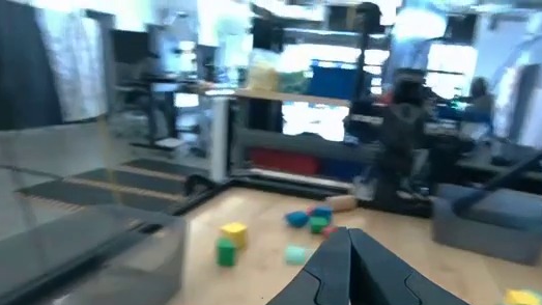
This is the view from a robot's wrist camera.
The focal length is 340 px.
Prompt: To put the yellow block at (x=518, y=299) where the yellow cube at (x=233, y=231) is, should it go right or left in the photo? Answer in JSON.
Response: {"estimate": "left"}

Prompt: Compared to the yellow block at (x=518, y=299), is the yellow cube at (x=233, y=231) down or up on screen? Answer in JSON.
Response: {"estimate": "up"}

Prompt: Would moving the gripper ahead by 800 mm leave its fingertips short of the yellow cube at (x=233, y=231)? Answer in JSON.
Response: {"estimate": false}

